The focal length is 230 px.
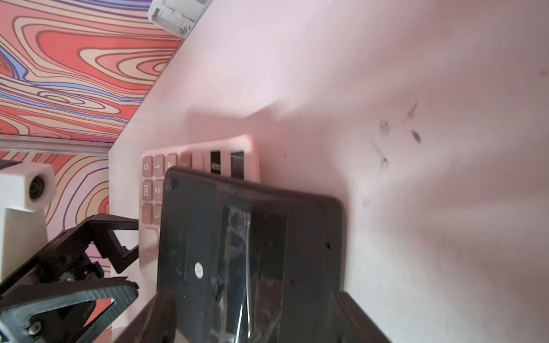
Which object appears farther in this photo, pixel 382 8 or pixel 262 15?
pixel 262 15

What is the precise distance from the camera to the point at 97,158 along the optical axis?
705 mm

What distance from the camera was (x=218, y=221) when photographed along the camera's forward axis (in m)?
0.147

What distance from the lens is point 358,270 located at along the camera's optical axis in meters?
0.133

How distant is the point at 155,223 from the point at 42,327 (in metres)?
0.103

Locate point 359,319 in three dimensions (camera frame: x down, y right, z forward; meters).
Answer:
(0.045, 0.027, 0.078)

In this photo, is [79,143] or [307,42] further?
[79,143]

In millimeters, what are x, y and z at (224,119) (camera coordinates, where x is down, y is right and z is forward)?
(-47, -50, 224)

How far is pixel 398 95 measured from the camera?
0.384ft

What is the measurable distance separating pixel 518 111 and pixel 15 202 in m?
0.305

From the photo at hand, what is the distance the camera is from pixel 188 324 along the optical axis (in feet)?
0.528

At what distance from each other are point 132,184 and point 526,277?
0.565 metres

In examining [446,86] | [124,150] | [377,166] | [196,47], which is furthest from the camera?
[124,150]

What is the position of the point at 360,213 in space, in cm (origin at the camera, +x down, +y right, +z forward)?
(2.1, 4.6, 13.1)

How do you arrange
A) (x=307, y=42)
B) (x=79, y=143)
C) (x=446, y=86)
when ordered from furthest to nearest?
(x=79, y=143) > (x=307, y=42) > (x=446, y=86)

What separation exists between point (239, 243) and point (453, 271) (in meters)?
0.100

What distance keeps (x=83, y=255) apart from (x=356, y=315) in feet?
0.916

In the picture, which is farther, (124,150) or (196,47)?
(124,150)

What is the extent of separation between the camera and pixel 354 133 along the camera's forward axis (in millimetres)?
132

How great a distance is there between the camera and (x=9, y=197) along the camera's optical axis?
0.549 feet

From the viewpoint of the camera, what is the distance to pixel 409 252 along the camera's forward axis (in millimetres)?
115

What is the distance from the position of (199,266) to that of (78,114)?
0.584 meters

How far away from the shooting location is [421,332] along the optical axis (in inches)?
4.38
